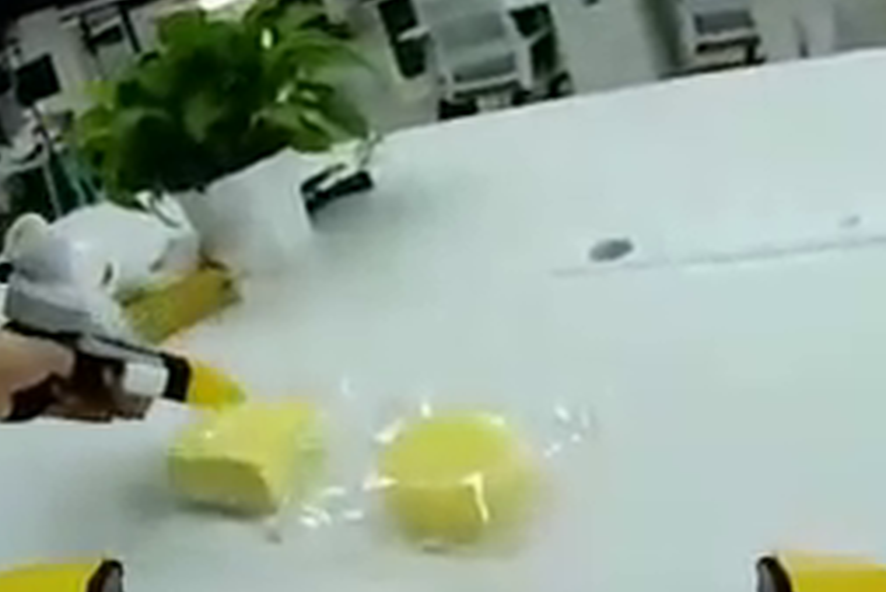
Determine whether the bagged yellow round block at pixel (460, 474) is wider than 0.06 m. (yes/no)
yes
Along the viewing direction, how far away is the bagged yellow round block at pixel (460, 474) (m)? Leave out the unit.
0.364
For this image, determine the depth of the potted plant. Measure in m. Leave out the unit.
0.726
